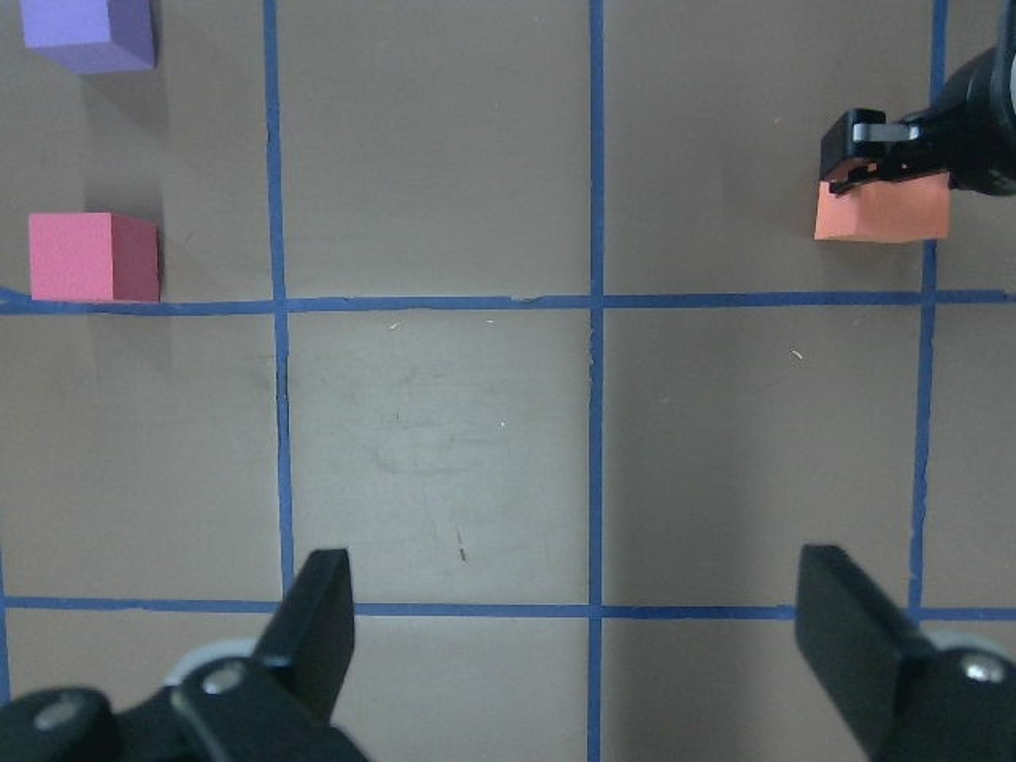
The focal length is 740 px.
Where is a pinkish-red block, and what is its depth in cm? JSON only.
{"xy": [89, 254], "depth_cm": 51.0}
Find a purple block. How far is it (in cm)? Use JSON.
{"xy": [89, 35], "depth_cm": 50.1}
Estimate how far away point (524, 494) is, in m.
0.568
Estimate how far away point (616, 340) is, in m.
0.554
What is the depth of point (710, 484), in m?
0.559
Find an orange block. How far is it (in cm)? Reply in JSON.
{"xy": [883, 213], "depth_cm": 47.7}
